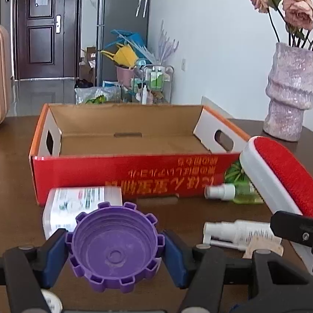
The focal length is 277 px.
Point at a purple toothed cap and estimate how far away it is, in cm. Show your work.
Location: (116, 248)
Opposite edges: (70, 249), (163, 247)
Apparent size = √((163 - 70)² + (249 - 247)²) = 93 px
True size ≈ 4.6 cm
Depth = focal length · true size / apparent size = 277 · 4.6 / 93 = 13.7 cm
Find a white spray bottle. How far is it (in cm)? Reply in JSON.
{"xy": [239, 231], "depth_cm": 28.3}
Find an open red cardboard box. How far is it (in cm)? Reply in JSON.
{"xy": [136, 176], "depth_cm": 34.4}
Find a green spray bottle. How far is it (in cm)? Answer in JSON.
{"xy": [236, 193], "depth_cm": 35.7}
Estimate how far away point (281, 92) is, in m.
0.563
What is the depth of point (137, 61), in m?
2.285
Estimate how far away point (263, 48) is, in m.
0.959
